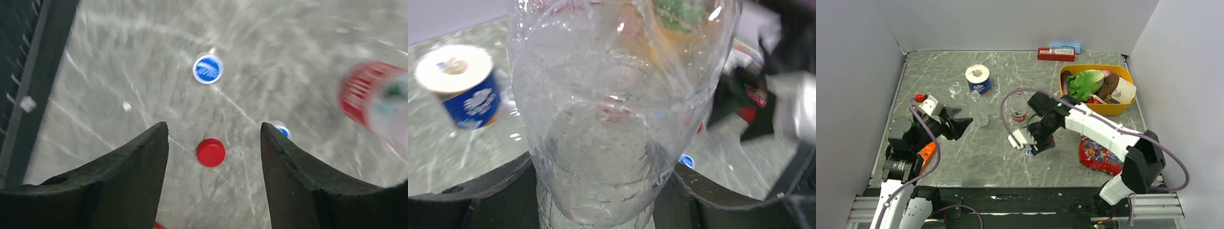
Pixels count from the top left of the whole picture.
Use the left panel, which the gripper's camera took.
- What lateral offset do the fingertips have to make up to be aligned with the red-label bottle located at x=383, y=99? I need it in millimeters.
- Right 129mm
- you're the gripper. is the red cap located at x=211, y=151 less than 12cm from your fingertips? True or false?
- False
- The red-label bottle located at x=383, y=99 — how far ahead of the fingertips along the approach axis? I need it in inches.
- 2.3in
